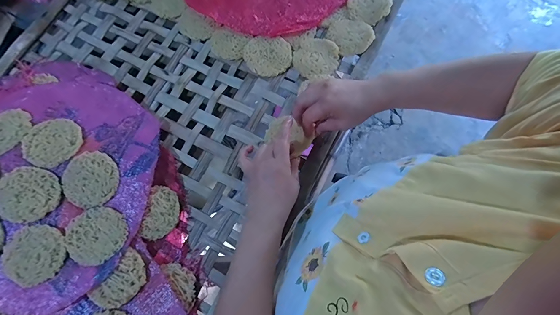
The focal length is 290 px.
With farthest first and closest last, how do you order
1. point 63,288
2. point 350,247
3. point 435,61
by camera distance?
point 435,61
point 63,288
point 350,247

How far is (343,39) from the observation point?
1.648 ft

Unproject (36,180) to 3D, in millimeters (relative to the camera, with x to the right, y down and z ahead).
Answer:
(-352, 34, 414)

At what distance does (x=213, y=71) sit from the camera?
19.85 inches

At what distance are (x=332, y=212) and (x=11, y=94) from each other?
0.57 meters

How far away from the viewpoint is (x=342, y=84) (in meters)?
0.39

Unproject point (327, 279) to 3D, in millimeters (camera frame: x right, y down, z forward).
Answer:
(44, 113, 265)

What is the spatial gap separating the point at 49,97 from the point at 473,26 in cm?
186.6

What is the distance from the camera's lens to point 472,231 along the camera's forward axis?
21.2 cm

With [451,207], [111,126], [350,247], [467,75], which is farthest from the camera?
[111,126]

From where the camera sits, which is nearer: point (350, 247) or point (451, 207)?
point (451, 207)

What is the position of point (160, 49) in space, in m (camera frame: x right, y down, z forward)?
(-0.219, -0.197, 0.522)

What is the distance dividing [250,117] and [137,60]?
240 millimetres

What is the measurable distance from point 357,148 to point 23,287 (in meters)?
1.26

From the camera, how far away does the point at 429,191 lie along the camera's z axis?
0.26 metres

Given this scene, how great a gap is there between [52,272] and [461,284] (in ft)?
1.58

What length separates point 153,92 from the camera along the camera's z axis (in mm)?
499

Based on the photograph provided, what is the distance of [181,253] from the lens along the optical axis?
0.42 meters

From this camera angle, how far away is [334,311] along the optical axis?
24.6cm

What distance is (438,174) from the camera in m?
0.26

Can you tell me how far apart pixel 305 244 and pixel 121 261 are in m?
0.26

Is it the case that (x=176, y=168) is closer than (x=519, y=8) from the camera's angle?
Yes

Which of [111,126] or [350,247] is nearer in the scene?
[350,247]
